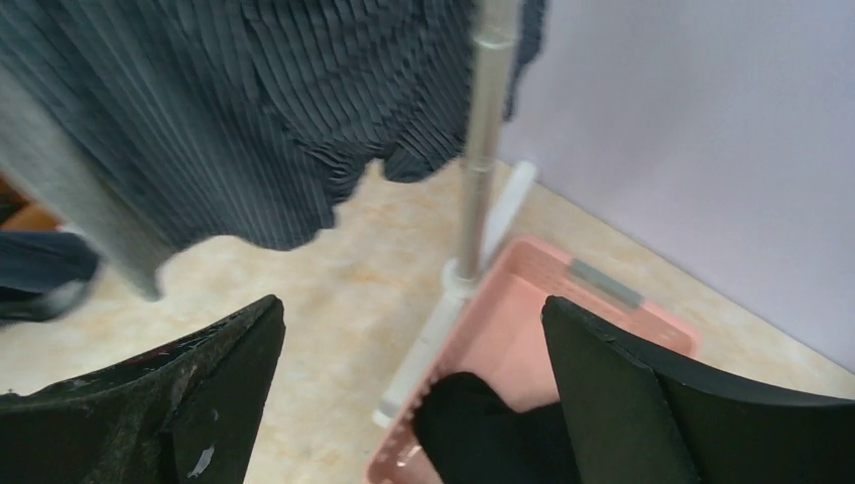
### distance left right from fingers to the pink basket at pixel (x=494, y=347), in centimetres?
It's 8.1 centimetres right.

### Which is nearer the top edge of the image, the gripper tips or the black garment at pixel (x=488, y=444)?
The gripper tips are closer to the top edge than the black garment at pixel (x=488, y=444).

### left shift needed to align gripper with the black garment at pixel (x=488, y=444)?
no

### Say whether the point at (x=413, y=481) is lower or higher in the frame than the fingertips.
The point at (x=413, y=481) is lower in the frame.

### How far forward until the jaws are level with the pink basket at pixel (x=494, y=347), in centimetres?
15.3 centimetres.

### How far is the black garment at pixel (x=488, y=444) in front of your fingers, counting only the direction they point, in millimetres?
36 millimetres along the approach axis.

